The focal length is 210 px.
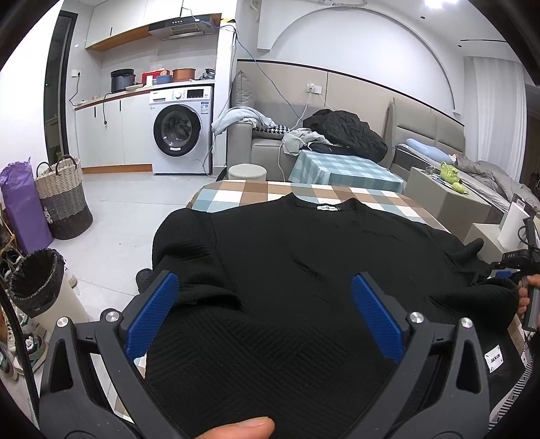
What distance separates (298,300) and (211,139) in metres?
1.757

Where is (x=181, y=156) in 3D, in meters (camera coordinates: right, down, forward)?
(-0.768, -0.516, 1.788)

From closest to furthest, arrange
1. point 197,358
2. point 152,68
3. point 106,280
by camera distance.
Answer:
1. point 197,358
2. point 106,280
3. point 152,68

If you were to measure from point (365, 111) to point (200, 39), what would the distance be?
2262mm

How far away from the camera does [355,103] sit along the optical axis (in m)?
2.180

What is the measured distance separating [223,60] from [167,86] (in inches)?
22.07

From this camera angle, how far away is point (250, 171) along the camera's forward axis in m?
1.476

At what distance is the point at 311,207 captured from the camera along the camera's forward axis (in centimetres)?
45.5

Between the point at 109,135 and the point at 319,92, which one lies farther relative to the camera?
the point at 319,92

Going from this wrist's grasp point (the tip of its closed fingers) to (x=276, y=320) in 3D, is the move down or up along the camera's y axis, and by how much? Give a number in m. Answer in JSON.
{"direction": "down", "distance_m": 0.076}

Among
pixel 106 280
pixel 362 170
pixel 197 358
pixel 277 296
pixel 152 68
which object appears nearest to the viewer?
pixel 197 358

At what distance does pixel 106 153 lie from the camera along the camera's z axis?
5.943 ft

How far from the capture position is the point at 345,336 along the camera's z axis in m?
0.175

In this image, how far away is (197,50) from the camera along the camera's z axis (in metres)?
1.830

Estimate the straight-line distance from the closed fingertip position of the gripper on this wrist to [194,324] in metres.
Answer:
0.107

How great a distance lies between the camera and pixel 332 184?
1.054m

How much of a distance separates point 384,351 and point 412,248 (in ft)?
1.148

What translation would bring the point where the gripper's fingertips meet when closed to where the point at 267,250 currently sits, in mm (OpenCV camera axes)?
(6, 21, 170)

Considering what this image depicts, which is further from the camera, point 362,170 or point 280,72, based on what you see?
point 280,72

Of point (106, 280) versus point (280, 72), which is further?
point (280, 72)

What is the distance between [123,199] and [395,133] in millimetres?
3152

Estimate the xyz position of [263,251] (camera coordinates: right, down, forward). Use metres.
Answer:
(0.000, 0.057, 0.298)

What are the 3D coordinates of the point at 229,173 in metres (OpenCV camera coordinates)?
(-0.241, -0.276, 1.455)

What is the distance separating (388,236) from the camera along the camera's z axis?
1.169 ft

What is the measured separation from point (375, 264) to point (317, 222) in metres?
0.140

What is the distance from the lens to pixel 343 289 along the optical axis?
0.783 feet

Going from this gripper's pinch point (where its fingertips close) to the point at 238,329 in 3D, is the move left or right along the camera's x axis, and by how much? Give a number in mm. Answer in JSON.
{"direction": "left", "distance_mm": 24}
